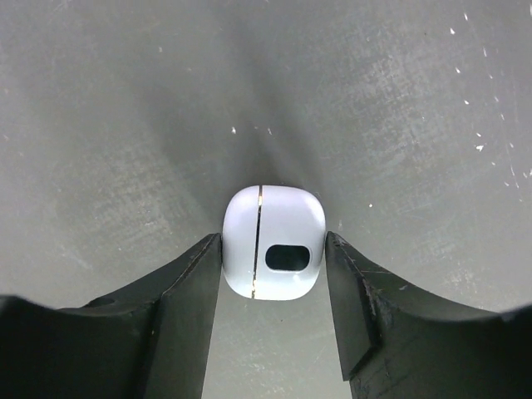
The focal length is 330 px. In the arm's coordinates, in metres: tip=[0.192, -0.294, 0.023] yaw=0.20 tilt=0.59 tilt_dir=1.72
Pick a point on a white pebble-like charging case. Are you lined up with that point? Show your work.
White pebble-like charging case: at (283, 225)
Going straight down, the gripper lands at: (272, 241)
Offset right in the picture ≈ 0.005 m
Offset up in the picture ≈ 0.012 m
Picture right, in the arm's axes = (cos(yaw), sin(yaw)) = (cos(0.20), sin(0.20)) = (0.980, 0.199)
Picture up, in the arm's axes = (-sin(yaw), cos(yaw)) = (-0.199, 0.980)
Move = offset right · picture right + offset up · picture up = 0.005 · (0.980, 0.199) + 0.012 · (-0.199, 0.980) = (0.003, 0.013) m
Goal = tip + move = (0.192, -0.294) + (0.003, 0.013) = (0.195, -0.281) m
Length of the move = √(0.003² + 0.013²) = 0.013 m
Lined up (within 0.02 m)? 0.013 < 0.02, so yes
